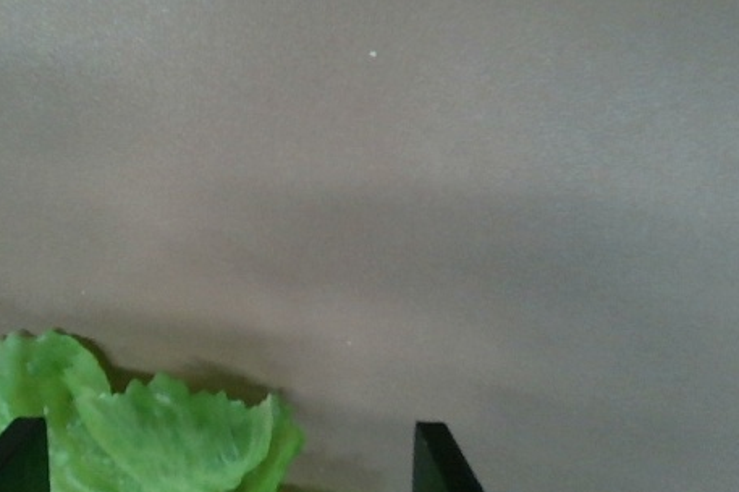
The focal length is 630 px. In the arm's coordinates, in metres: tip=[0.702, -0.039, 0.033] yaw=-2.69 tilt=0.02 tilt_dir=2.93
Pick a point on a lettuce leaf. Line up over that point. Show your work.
Lettuce leaf: at (167, 471)
Spot straight below the gripper: (238, 408)
Offset right in the picture ≈ -0.020 m
Offset up in the picture ≈ -0.017 m
Picture right, in the arm's axes = (cos(yaw), sin(yaw)) = (cos(-2.69), sin(-2.69)) = (-0.900, -0.436)
Picture up, in the arm's axes = (-sin(yaw), cos(yaw)) = (0.436, -0.900)
Move = offset right * picture right + offset up * picture up = -0.020 * (-0.900, -0.436) + (-0.017) * (0.436, -0.900) = (0.011, 0.024) m
Goal = tip + move = (0.702, -0.039) + (0.011, 0.024) = (0.713, -0.015) m
Length of the move = sqrt(0.011^2 + 0.024^2) = 0.026 m
Lined up before the move (within 0.02 m)? 0.026 >= 0.02, so no
